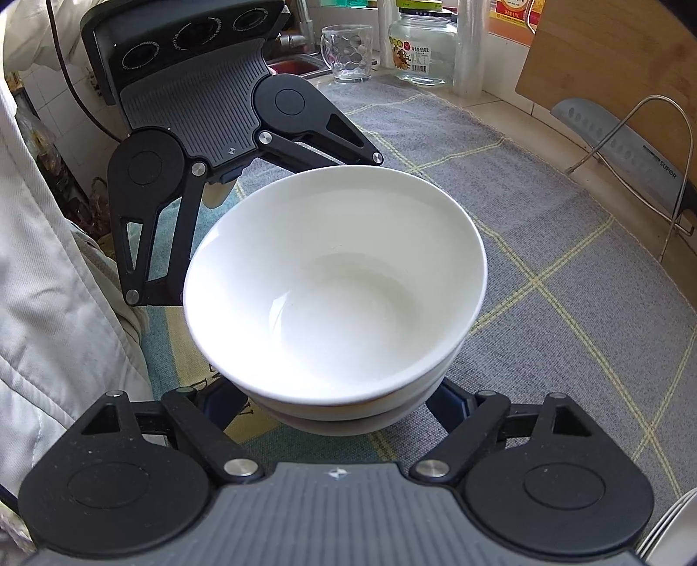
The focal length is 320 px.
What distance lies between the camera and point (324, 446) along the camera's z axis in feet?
0.539

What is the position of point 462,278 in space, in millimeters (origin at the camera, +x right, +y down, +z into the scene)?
(44, -7, 109)

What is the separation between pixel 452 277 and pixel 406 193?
4.2cm

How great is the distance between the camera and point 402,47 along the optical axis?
37.8cm

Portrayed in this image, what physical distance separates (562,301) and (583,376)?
0.194 feet

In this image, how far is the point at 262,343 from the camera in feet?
0.429

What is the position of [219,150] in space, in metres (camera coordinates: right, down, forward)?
(-0.059, -0.074, 0.142)

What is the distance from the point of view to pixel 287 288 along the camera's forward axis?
149 millimetres

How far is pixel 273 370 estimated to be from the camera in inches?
4.87

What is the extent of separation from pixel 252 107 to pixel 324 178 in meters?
0.062

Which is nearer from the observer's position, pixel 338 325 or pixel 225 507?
pixel 225 507

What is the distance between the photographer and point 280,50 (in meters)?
0.575

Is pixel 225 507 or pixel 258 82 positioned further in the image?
pixel 258 82

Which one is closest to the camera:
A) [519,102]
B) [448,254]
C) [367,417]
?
[367,417]

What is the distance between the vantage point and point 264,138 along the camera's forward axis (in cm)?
15.1

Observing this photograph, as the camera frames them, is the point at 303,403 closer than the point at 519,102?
Yes

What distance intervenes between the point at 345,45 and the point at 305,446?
1.682 ft

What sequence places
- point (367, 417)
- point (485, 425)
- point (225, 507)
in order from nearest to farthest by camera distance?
point (225, 507)
point (485, 425)
point (367, 417)

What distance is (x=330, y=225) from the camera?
5.83 inches

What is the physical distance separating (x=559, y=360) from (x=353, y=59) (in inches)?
19.09

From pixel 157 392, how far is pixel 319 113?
20.2 centimetres

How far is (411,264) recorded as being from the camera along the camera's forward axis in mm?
136

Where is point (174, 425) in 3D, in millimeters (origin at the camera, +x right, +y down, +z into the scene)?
(-44, 34, 74)
